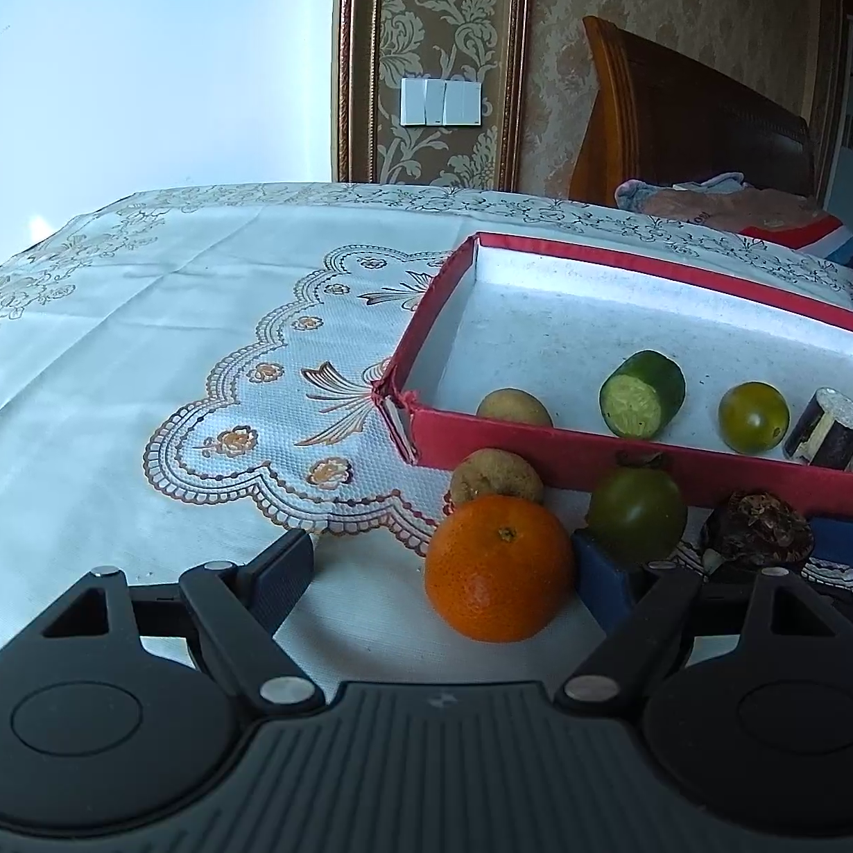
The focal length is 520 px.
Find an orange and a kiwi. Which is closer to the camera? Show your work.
Orange: at (498, 569), depth ≈ 13.0 cm
Kiwi: at (487, 472), depth ≈ 16.5 cm
Depths: 13.0 < 16.5
Closer: orange
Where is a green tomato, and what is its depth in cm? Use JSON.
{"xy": [752, 412], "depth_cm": 19.8}
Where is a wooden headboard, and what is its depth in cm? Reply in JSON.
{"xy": [668, 118], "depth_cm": 111.4}
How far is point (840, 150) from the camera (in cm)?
232.8
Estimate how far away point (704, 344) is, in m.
0.293
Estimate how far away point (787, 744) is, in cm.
4.1
